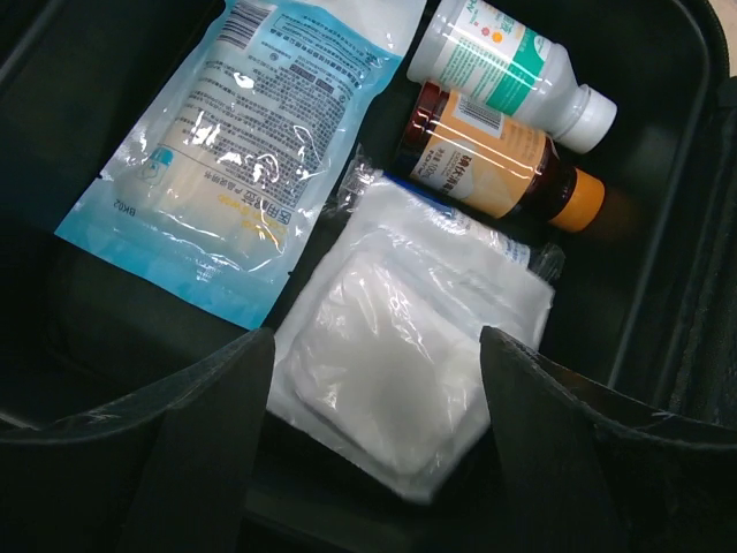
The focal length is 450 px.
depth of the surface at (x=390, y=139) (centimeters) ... 23.5
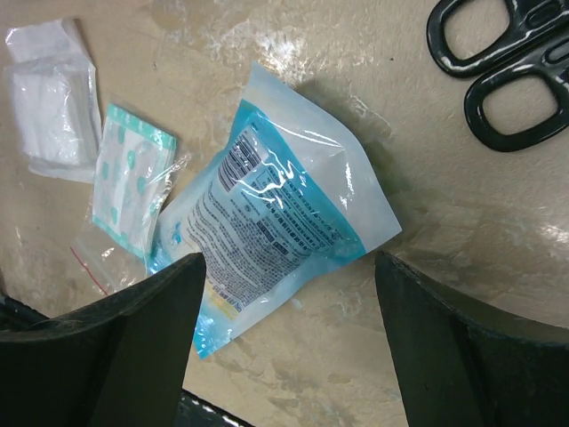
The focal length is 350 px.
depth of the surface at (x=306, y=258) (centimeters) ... 17.4
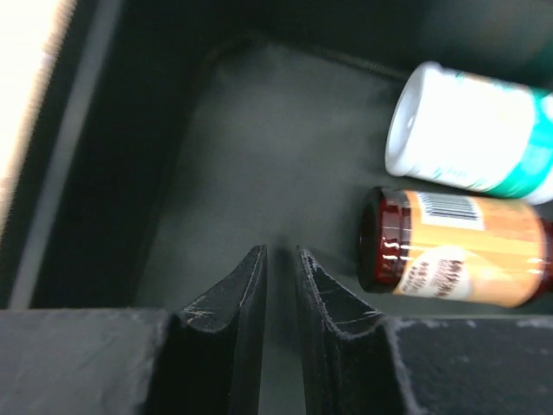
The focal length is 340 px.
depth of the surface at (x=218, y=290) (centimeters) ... 9.3
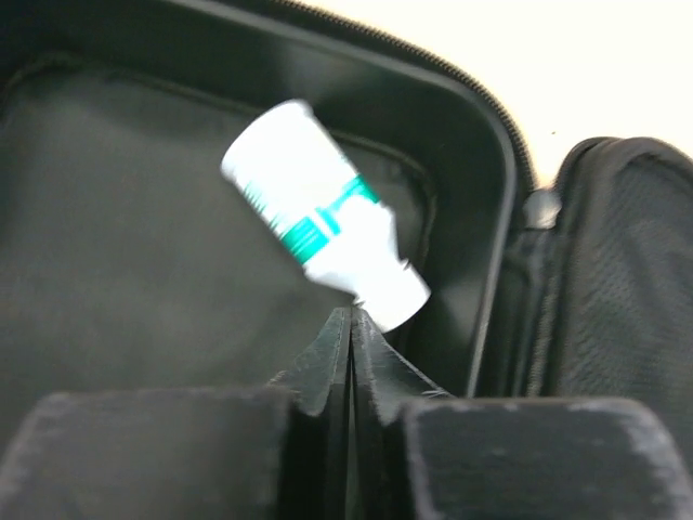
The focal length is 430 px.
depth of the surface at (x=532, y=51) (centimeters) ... 23.7
